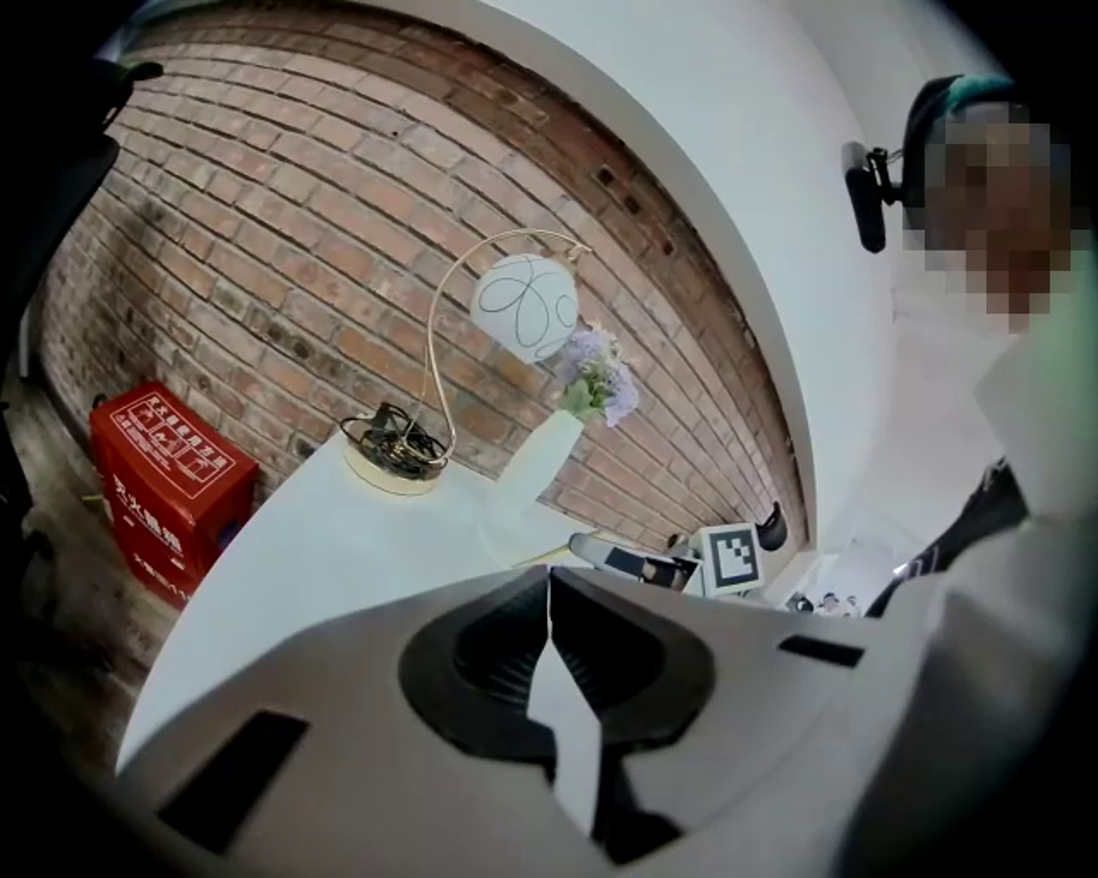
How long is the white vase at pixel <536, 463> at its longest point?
~194 millimetres
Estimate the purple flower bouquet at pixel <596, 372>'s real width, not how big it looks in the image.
~99 millimetres
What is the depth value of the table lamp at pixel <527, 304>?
~251 millimetres
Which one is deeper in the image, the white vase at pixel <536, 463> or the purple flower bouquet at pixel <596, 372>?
the white vase
